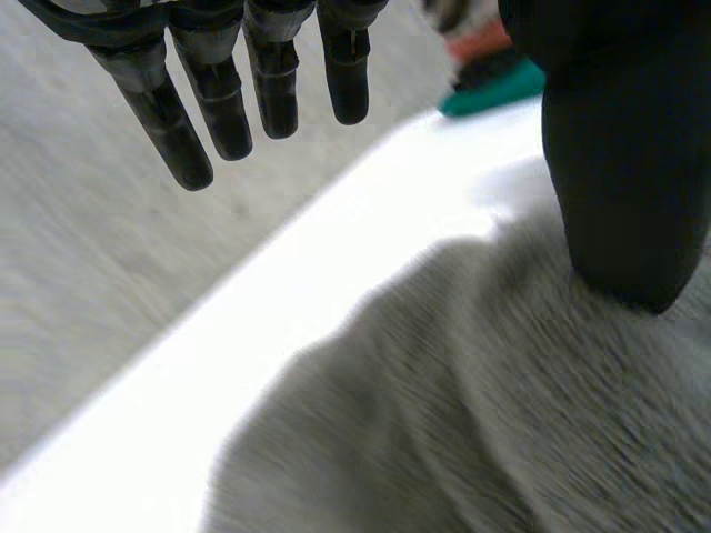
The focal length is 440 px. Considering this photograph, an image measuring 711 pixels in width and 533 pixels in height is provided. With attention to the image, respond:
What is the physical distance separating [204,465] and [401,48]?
3.096ft

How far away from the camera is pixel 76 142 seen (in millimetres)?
591

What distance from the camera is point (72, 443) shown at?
497mm

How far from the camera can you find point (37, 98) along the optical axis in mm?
565

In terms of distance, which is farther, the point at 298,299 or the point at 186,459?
the point at 298,299

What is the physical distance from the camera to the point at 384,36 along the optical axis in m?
0.942

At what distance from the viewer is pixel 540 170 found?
1.320ft

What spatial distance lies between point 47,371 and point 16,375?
1.26 inches

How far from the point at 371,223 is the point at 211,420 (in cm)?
28.9

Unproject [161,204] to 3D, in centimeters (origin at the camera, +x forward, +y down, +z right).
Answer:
(65.9, -9.9, -29.6)

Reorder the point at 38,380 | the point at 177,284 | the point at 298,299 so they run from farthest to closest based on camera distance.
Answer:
the point at 177,284, the point at 38,380, the point at 298,299

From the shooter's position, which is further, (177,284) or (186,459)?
(177,284)

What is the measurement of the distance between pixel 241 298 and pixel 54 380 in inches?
10.60

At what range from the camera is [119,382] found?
58.9cm

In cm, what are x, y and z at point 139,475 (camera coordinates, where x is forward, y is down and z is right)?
(35.0, 16.7, -17.6)

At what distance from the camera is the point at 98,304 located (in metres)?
0.606

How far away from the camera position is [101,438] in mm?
458

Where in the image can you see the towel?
[500, 422]
